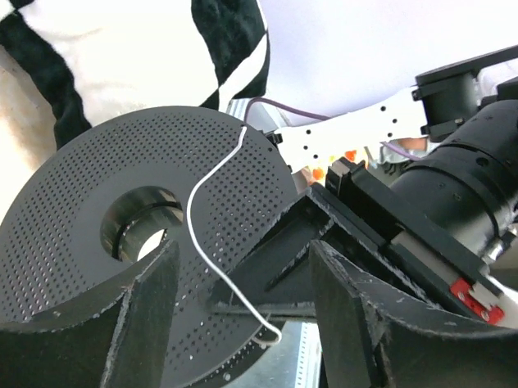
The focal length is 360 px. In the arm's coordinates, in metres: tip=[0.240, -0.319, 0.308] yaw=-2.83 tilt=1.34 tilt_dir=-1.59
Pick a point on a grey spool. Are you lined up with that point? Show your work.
Grey spool: pixel (128, 171)
Going straight down, the gripper lands at: (84, 261)
Gap right in the image ~ 0.019 m
Gap up in the image ~ 0.063 m
Image right, in the arm's axes = (cos(yaw), sin(yaw)) = (cos(-2.83), sin(-2.83)) = (-0.952, -0.307)
Image up, in the arm's axes = (-sin(yaw), cos(yaw)) = (0.307, -0.952)
Move = gap right * image right + gap up * image up = 0.019 * (-0.952, -0.307) + 0.063 * (0.307, -0.952) = (0.001, -0.066) m
New position = tip + move = (0.240, -0.319) + (0.001, -0.066) = (0.241, -0.385) m
Distance to move = sqrt(0.001**2 + (-0.066)**2) = 0.066 m
Lined up (within 0.02 m)? 0.066 >= 0.02, so no
